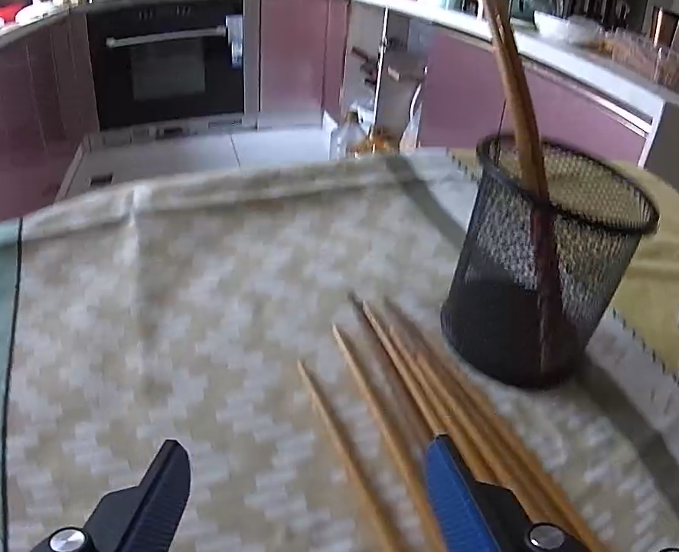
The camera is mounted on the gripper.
Q: Check which of the surface at (x=343, y=2) and the surface at (x=632, y=316) is farther from the camera.
a: the surface at (x=343, y=2) b: the surface at (x=632, y=316)
A: a
Q: Tell me the distance between the camera and the surface at (x=176, y=12).
a: 1.164 meters b: 1.870 meters
A: b
Q: distance camera the surface at (x=571, y=251)
a: 0.168 meters b: 0.078 meters c: 0.358 meters d: 0.766 meters
A: a
Q: Of the two, the surface at (x=544, y=355) and the surface at (x=245, y=253), which is closest to the camera?
a: the surface at (x=544, y=355) b: the surface at (x=245, y=253)
A: a
Q: please estimate depth for the surface at (x=204, y=359)
a: 0.148 meters b: 0.416 meters c: 0.208 meters d: 0.294 meters
A: c
Q: Estimate the real-world distance between the surface at (x=245, y=253) and the surface at (x=571, y=251).
a: 0.095 meters b: 0.181 meters c: 0.050 meters
A: b
